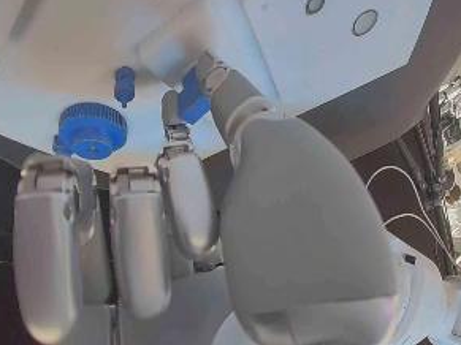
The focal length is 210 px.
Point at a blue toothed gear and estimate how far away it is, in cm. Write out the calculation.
Pixel: (86, 128)
Edges: (91, 103), (91, 159)
Apparent size = 159 − 103 = 56 px
Actual size ≈ 4.4 cm
Distance from the camera = focal length × actual size / apparent size = 210 × 4.4 / 56 = 16.5 cm
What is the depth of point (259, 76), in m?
0.168
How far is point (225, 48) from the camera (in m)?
0.136
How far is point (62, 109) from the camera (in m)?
0.144
